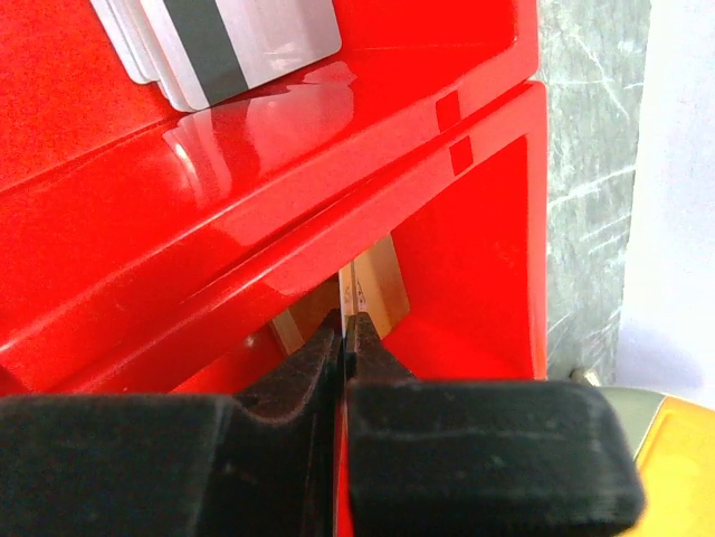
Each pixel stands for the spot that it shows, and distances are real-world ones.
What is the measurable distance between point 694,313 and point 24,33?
0.529m

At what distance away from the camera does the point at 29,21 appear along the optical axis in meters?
0.101

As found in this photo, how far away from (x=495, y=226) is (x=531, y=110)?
0.039 m

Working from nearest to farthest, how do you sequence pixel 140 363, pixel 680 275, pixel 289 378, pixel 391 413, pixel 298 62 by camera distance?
pixel 391 413, pixel 140 363, pixel 289 378, pixel 298 62, pixel 680 275

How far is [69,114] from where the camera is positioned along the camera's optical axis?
0.110 m

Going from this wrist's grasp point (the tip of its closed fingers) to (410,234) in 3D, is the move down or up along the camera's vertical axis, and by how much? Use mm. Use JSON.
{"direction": "up", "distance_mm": 29}

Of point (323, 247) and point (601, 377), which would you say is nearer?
point (323, 247)

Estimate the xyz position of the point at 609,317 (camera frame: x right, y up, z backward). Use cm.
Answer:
(24.7, -5.3, -44.3)

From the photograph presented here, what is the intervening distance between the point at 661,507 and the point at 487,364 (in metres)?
0.162

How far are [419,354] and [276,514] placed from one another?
0.146 metres

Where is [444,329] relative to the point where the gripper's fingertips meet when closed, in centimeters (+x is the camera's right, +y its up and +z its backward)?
(3.8, -1.1, -4.4)

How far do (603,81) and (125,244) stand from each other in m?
0.318

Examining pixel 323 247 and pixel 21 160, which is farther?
pixel 21 160

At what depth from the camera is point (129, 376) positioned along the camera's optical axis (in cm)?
6.2

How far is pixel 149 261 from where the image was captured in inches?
2.41

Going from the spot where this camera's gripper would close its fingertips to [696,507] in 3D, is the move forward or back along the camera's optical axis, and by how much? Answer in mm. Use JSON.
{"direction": "forward", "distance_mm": 83}

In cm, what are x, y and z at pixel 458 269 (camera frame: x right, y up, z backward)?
(3.4, -0.1, -16.2)

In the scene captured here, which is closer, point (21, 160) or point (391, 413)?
point (391, 413)

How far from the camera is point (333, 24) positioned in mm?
133

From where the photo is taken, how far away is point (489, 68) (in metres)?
0.095

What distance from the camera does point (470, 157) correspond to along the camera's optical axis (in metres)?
0.097

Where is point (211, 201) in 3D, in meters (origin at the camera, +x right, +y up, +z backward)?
(-0.024, 0.010, -0.069)

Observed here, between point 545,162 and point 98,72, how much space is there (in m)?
0.120

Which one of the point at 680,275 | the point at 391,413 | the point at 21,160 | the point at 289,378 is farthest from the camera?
the point at 680,275

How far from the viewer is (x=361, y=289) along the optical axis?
0.597 feet

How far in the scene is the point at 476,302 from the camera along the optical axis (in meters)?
0.166

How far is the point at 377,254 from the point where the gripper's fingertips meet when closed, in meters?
0.040
